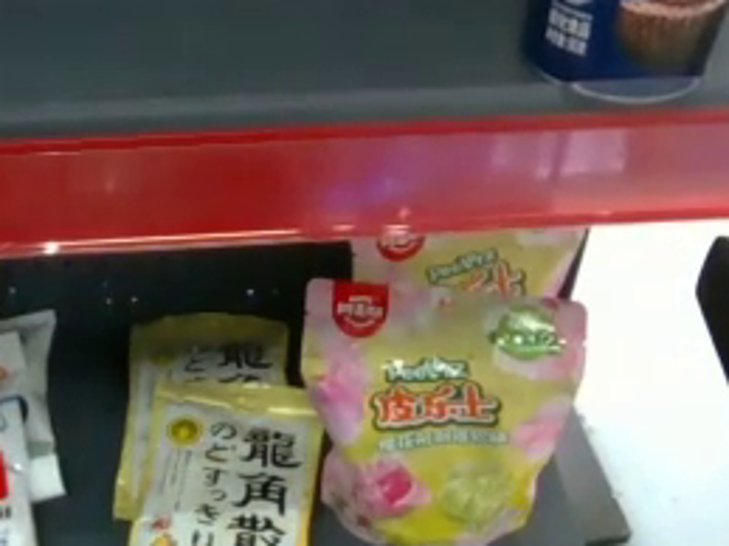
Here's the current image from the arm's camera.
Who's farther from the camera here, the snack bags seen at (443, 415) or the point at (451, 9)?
The snack bags seen at (443, 415)
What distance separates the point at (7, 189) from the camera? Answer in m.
0.303 m
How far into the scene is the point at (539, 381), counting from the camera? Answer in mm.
605 mm
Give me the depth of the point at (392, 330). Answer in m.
0.594 m
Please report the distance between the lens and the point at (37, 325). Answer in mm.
766 mm
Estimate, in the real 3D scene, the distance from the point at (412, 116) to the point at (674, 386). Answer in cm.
123.8 cm
